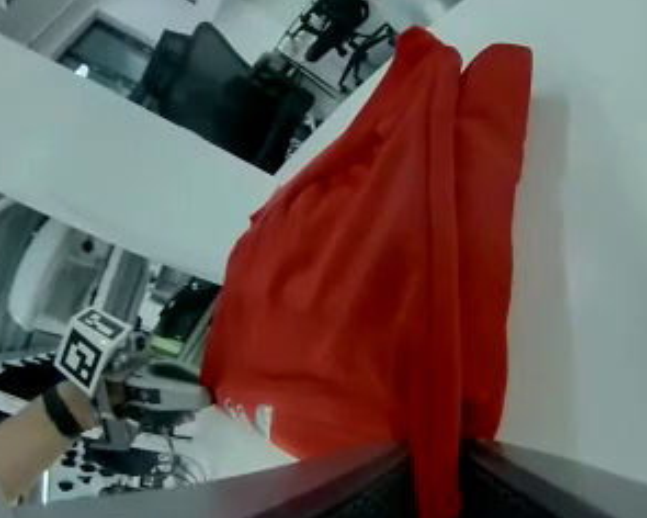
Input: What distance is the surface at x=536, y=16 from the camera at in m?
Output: Somewhere near 0.16 metres.
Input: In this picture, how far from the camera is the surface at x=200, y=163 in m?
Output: I'd say 0.76 metres.
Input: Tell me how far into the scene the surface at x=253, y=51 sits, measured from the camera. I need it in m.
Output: 5.39 metres.
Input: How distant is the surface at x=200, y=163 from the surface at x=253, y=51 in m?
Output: Roughly 5.76 metres in a straight line.
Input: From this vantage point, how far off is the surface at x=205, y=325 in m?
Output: Maybe 1.04 metres.
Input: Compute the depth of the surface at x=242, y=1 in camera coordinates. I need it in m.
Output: It's roughly 5.17 metres from the lens.
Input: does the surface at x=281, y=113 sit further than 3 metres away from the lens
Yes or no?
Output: no
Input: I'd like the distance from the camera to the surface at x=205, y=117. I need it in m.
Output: Somewhere near 1.61 metres.
